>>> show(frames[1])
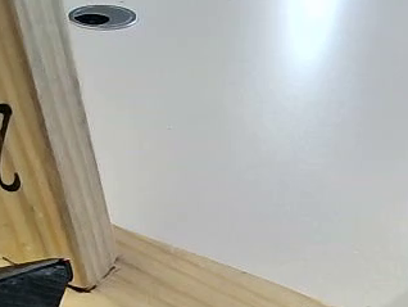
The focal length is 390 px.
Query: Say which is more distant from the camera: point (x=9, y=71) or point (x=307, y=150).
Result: point (x=307, y=150)
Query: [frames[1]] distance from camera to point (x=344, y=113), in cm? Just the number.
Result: 29.3
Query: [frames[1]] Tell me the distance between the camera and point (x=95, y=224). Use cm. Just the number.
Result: 16.0
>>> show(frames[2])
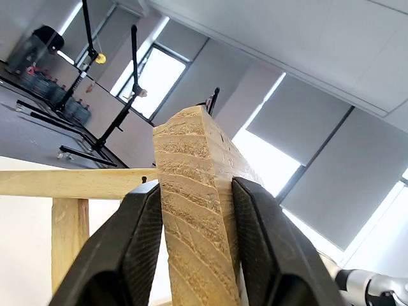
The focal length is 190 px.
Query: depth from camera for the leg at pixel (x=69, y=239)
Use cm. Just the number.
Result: 16.0
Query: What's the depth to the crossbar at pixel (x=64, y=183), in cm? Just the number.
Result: 16.4
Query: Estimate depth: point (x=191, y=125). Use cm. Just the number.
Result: 9.4
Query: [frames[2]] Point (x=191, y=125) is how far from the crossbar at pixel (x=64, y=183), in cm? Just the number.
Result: 13.7
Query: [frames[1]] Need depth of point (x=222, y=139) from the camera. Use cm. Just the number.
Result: 26.7
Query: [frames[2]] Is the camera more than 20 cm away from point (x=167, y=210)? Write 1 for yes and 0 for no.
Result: 0
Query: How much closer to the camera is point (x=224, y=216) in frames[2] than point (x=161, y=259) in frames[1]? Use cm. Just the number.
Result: 9.9
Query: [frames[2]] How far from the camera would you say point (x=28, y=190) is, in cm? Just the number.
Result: 17.3
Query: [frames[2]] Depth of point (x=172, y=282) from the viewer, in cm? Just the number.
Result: 7.9
